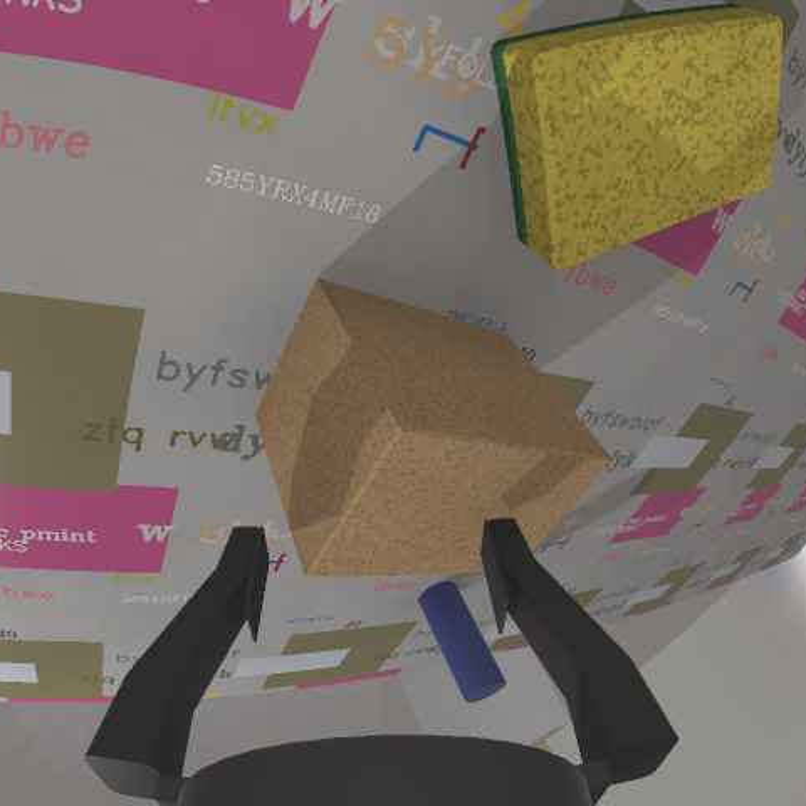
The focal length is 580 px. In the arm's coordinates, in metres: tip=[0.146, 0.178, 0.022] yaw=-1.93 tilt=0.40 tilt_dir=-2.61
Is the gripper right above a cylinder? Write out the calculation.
Cylinder: pixel (460, 642)
Where the gripper would land: (313, 398)
Gap right in the image ~ 0.057 m
Gap up in the image ~ -0.170 m
Image right, in the arm's axes = (cos(yaw), sin(yaw)) = (cos(-1.93), sin(-1.93)) = (-0.352, -0.936)
Image up, in the arm's axes = (-sin(yaw), cos(yaw)) = (0.936, -0.352)
Move = gap right * image right + gap up * image up = 0.057 * (-0.352, -0.936) + (-0.170) * (0.936, -0.352) = (-0.179, 0.006) m
New position = tip + move = (0.146, 0.178) + (-0.179, 0.006) = (-0.033, 0.184) m
Distance to move = sqrt((-0.179)**2 + 0.006**2) = 0.179 m
Lined up (within 0.02 m)? 0.179 >= 0.02, so no
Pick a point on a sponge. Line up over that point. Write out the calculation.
Sponge: pixel (635, 123)
Where the gripper would land: (313, 398)
Gap right in the image ~ 0.100 m
Gap up in the image ~ 0.101 m
Image right, in the arm's axes = (cos(yaw), sin(yaw)) = (cos(-1.93), sin(-1.93)) = (-0.352, -0.936)
Image up, in the arm's axes = (-sin(yaw), cos(yaw)) = (0.936, -0.352)
Move = gap right * image right + gap up * image up = 0.100 * (-0.352, -0.936) + 0.101 * (0.936, -0.352) = (0.059, -0.129) m
New position = tip + move = (0.146, 0.178) + (0.059, -0.129) = (0.205, 0.049) m
Distance to move = sqrt(0.059**2 + (-0.129)**2) = 0.142 m
Already lined up (within 0.02 m)? 0.142 >= 0.02, so no
